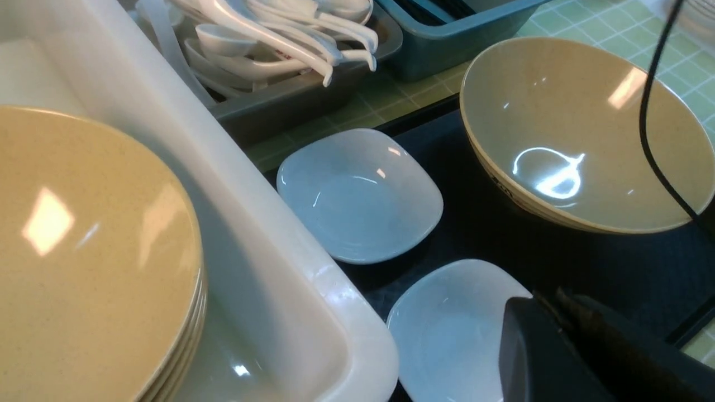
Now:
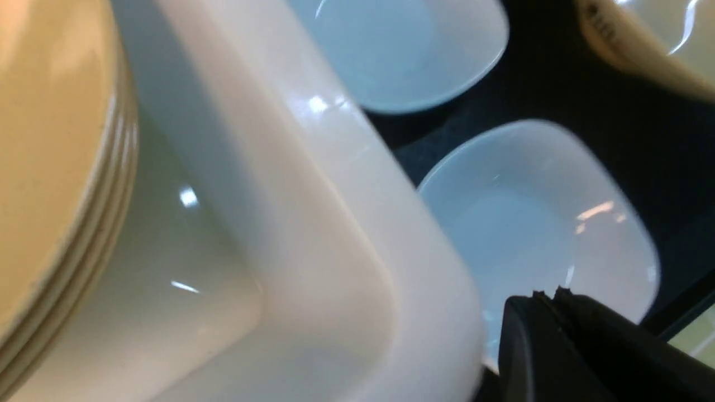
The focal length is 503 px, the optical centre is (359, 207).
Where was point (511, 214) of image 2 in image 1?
[463, 328]
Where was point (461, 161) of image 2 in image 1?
[417, 291]
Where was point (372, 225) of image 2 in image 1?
[330, 309]
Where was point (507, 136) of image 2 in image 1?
[449, 271]
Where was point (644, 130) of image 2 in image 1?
[561, 259]
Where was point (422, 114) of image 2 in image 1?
[391, 263]
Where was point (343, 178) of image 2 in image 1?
[314, 287]
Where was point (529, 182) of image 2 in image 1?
[474, 303]
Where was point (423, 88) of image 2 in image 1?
[387, 244]
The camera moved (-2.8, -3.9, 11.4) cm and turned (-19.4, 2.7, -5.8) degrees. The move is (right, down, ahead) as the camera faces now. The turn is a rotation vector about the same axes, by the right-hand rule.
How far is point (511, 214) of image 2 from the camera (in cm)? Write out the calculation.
Match in image 1: (463, 328)
Lens distortion: small
Corrected for the turn = (463, 328) rotated by (19.4, -2.7, 5.8) degrees = (432, 164)
Parallax in x = 432 - 511 = -79 px
Pixels from centre = 432 - 359 = 73 px
Depth = (focal length × move right - pixels from centre × move ahead) / parallax = (503 × (-2.8) - 73 × 11.4) / (-79) = (-1408.4 - 832.2) / (-79) = -2240.6 / (-79) = 28.4 cm
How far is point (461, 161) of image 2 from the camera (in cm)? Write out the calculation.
Match in image 1: (417, 291)
Lens distortion: small
Corrected for the turn = (417, 291) rotated by (19.4, -2.7, 5.8) degrees = (393, 124)
Parallax in x = 393 - 461 = -68 px
Pixels from centre = 393 - 359 = 34 px
Depth = (focal length × move right - pixels from centre × move ahead) / parallax = (503 × (-2.8) - 34 × 11.4) / (-68) = (-1408.4 - 387.6) / (-68) = -1796 / (-68) = 26.4 cm
